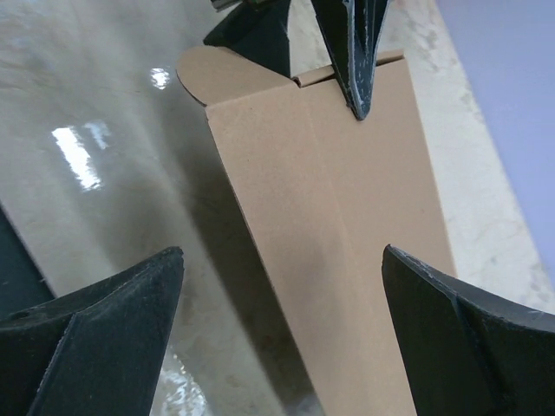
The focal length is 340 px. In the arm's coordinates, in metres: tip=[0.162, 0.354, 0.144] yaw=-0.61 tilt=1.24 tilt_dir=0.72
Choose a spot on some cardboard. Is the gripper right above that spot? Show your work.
Cardboard: pixel (332, 186)
Going straight down, the gripper lands at: (182, 279)
Error right in the image ≈ 0.044 m
Error up in the image ≈ 0.045 m
Image right, in the arm's axes = (cos(yaw), sin(yaw)) = (cos(-0.61), sin(-0.61)) = (0.820, -0.573)
Image up, in the arm's axes = (-sin(yaw), cos(yaw)) = (0.573, 0.820)
Move = error right × image right + error up × image up = 0.044 × (0.820, -0.573) + 0.045 × (0.573, 0.820) = (0.062, 0.012) m
New position = tip + move = (0.162, 0.354) + (0.062, 0.012) = (0.224, 0.366) m
Distance to move = √(0.062² + 0.012²) = 0.063 m
Lined up (within 0.02 m)? 0.063 ≥ 0.02, so no
